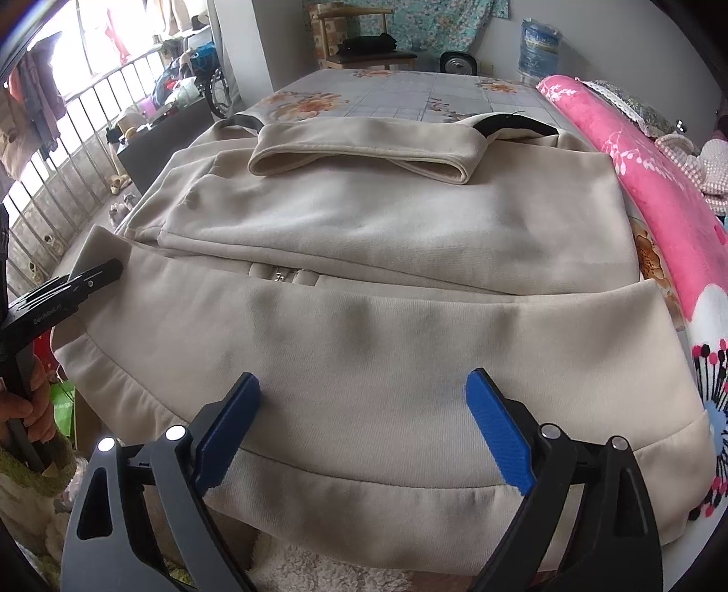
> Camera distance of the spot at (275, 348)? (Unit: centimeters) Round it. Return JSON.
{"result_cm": 13}
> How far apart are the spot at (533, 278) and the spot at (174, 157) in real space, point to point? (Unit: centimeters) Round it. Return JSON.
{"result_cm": 40}
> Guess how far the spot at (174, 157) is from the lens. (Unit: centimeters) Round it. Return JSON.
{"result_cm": 27}
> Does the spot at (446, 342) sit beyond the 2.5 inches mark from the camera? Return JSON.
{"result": true}
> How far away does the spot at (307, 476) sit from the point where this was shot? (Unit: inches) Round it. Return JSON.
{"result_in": 4}
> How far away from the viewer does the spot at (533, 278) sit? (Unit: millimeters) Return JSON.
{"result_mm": 124}
